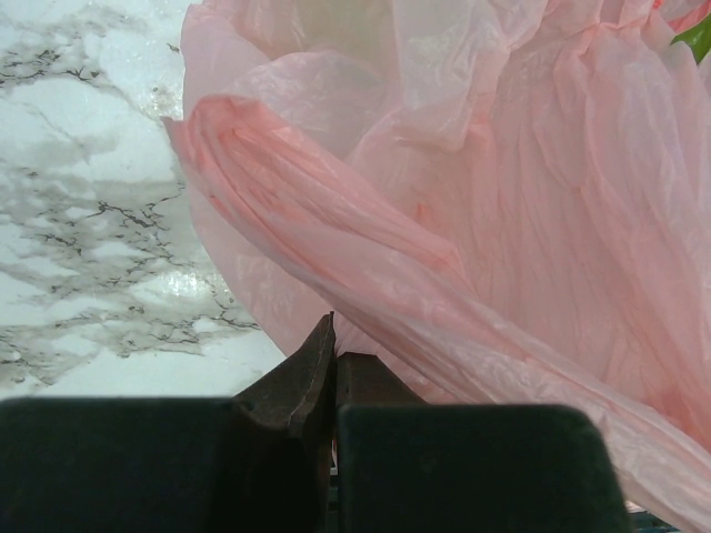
1. Which sits in front relative to the camera, the spot at pixel (343, 393) or the spot at pixel (226, 383)?
The spot at pixel (343, 393) is closer.
2. Can you tell how far the spot at pixel (23, 330) is from the camera? (in metres)
Close to 0.242 metres.
3. Depth of the bag near (478, 222) from the viewer? (in metres)
Close to 0.241 metres.
4. How much distance separates the camera from the spot at pixel (674, 332)? (in metres)
Roughly 0.234 metres from the viewpoint.
5. Q: distance between the spot at pixel (466, 137) and the bag near (478, 222)? (in metres)
My estimate is 0.047 metres.
